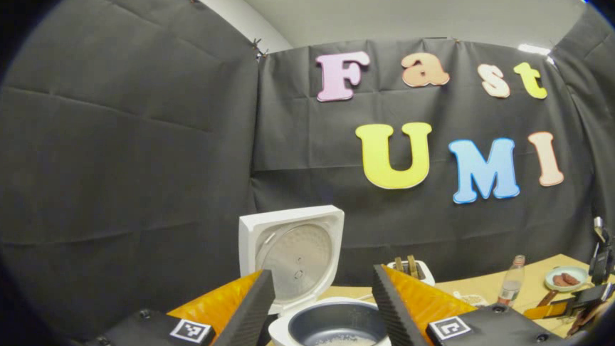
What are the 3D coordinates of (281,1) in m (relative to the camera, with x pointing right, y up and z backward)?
(-0.343, 2.197, -1.871)

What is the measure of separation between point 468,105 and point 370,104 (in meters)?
0.49

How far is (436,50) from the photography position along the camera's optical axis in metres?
0.93

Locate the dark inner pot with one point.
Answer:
[337, 335]

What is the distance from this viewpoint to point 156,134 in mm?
646

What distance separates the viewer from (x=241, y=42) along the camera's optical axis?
110.2 cm

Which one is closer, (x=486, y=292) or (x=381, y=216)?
(x=486, y=292)

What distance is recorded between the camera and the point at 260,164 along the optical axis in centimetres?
113.4

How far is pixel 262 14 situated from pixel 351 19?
3.547 feet

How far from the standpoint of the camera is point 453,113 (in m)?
0.87

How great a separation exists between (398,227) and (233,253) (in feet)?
2.44

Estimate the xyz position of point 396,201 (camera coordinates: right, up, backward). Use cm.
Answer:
(37.6, -14.1, -91.0)

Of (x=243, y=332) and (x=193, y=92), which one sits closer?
(x=243, y=332)

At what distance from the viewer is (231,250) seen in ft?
3.05

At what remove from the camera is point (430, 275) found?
20.36 inches

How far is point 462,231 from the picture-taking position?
0.79 metres

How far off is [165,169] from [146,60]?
45.1cm

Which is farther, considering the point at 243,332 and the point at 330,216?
the point at 330,216
